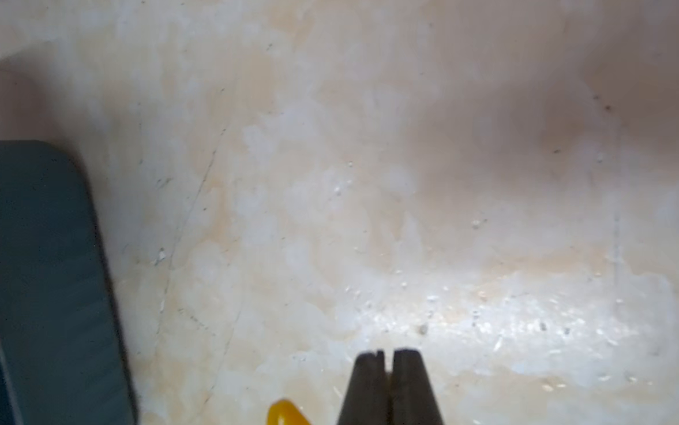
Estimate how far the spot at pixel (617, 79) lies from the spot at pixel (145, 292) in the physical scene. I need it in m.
A straight line from the spot at pixel (145, 292) to the spot at pixel (617, 79) would be 0.292 m long.

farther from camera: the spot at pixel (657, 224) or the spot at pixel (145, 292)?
Looking at the spot at pixel (657, 224) and the spot at pixel (145, 292), the one further back is the spot at pixel (145, 292).

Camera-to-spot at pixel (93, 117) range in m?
Looking through the camera, the spot at pixel (93, 117) is about 0.269 m away.

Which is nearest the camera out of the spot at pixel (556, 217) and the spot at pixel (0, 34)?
From the camera's viewpoint, the closer of the spot at pixel (556, 217) and the spot at pixel (0, 34) is the spot at pixel (556, 217).

